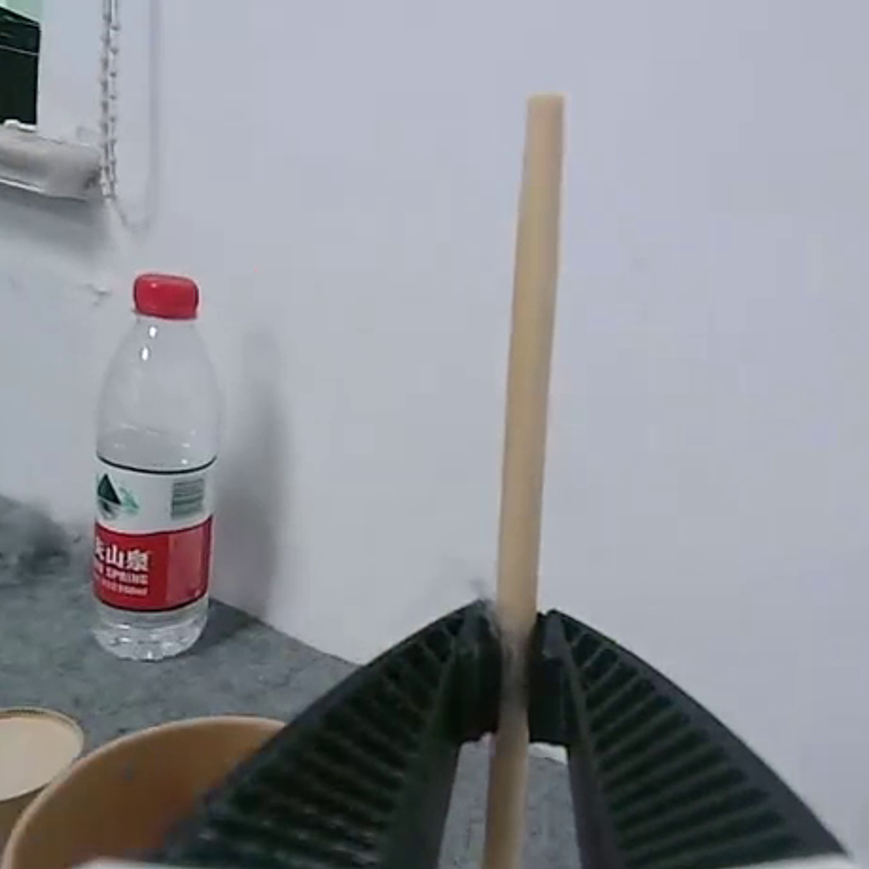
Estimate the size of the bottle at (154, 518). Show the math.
Actual span ≈ 22.4 cm
Endpoints: (152, 660), (160, 276)
Span in pixels = sqrt((160 - 152)^2 + (660 - 276)^2) = 384 px
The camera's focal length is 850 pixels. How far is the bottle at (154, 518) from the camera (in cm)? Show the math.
Depth = focal length * actual span / span in pixels = 850 * 22.4 / 384 = 49.6 cm
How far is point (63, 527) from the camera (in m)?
0.631
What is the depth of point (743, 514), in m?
0.434
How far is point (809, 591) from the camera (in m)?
0.429
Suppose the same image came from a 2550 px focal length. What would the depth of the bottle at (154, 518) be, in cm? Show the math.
Depth = focal length * actual span / span in pixels = 2550 * 22.4 / 384 = 148.8 cm
